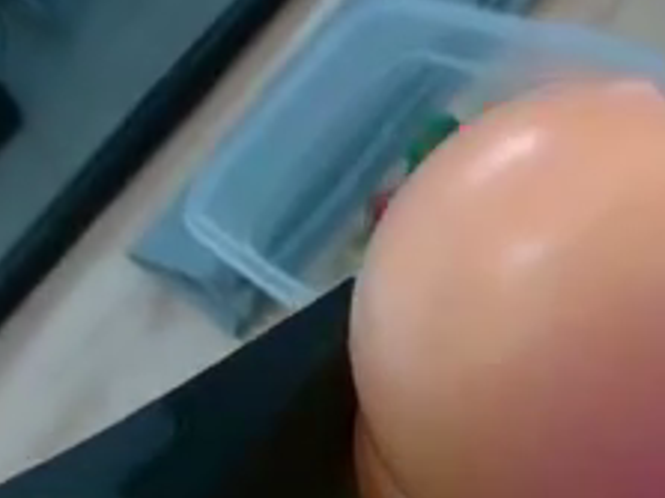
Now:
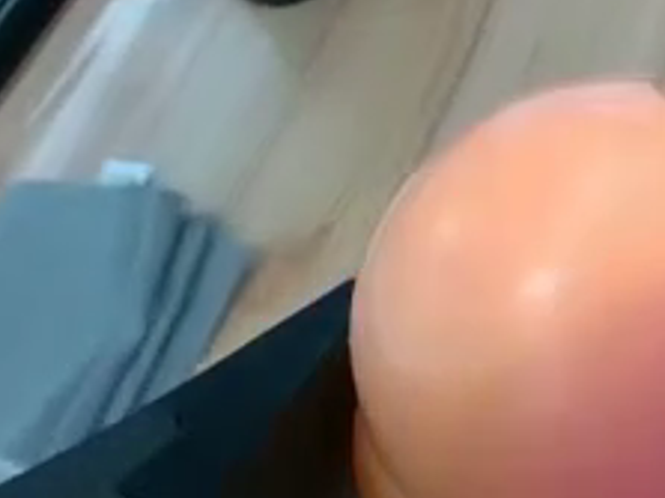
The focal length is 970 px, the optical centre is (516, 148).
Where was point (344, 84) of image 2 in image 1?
out of view
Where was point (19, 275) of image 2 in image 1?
out of view
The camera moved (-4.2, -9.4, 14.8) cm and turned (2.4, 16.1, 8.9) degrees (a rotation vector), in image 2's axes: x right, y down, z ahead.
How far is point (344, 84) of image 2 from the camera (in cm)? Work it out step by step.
Match in image 1: out of view, so can't triangulate
Depth ≈ 37.5 cm
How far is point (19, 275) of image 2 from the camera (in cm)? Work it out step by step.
Match in image 1: out of view, so can't triangulate
Depth ≈ 35.3 cm
